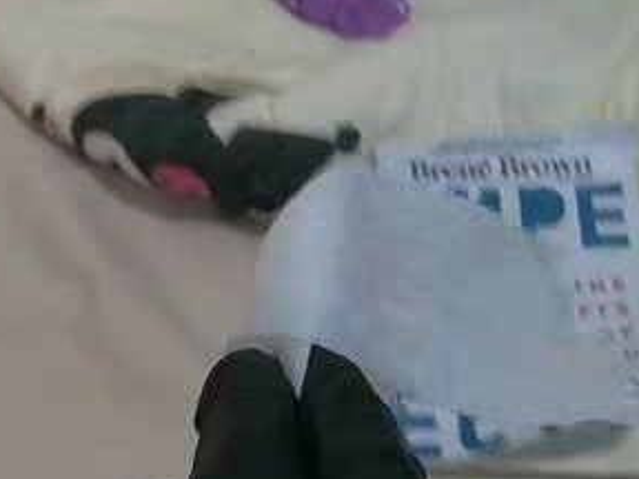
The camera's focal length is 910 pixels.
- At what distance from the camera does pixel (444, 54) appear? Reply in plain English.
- About 59.6 cm.
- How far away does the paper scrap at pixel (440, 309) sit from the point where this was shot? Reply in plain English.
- Around 12.6 cm.
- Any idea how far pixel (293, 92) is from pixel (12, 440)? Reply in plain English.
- Estimated: 26.7 cm.
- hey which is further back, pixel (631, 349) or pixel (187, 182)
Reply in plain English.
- Pixel (187, 182) is further.
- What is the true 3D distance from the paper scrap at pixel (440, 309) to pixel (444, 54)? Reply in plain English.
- Estimated: 49.0 cm.
